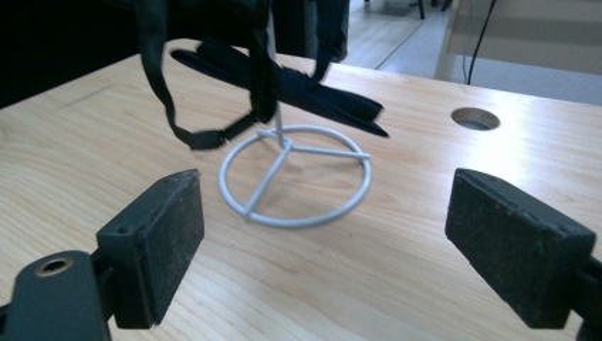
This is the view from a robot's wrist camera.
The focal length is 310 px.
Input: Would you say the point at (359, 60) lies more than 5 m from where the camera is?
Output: no
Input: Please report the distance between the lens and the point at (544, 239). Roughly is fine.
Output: Close to 0.06 m.
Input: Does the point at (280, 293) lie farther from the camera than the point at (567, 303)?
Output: yes
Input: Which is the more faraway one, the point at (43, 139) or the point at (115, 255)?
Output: The point at (43, 139) sits farther back.
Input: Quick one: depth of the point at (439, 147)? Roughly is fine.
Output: Maybe 0.30 m.
